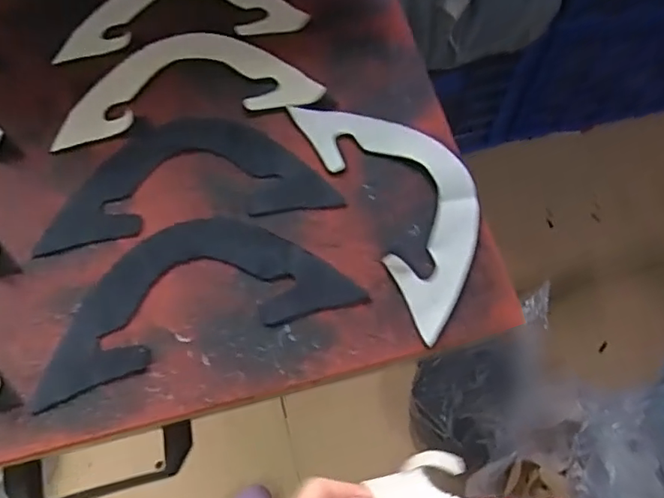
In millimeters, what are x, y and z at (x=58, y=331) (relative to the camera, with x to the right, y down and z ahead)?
(-225, 68, 463)

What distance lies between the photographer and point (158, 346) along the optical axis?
454mm

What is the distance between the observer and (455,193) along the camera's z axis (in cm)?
50.0

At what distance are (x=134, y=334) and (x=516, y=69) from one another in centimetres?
103.4

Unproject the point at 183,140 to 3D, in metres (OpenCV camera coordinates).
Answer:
(-0.143, -0.105, 0.535)

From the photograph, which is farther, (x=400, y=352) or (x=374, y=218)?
(x=374, y=218)

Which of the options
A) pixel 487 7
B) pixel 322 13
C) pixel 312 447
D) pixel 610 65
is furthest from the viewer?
pixel 610 65

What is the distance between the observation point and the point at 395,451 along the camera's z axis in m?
1.06

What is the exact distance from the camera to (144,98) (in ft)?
1.82

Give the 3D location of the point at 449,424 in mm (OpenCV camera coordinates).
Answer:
(227, 338, 1027)

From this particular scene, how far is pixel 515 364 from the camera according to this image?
1046 millimetres

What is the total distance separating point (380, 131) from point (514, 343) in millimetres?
659

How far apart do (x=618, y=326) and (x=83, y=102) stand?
1.20 metres

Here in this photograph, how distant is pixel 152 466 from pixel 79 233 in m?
0.80

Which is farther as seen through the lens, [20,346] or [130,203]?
[130,203]

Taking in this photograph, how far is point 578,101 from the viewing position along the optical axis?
4.703ft

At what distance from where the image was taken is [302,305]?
46.3cm

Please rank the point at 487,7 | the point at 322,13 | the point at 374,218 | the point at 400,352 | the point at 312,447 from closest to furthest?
1. the point at 400,352
2. the point at 374,218
3. the point at 322,13
4. the point at 487,7
5. the point at 312,447

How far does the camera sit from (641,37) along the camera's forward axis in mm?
1188

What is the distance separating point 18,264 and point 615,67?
4.421 feet

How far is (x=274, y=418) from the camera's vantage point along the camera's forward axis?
1179 mm

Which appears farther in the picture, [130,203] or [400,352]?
[130,203]

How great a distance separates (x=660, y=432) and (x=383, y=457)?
50.0 centimetres
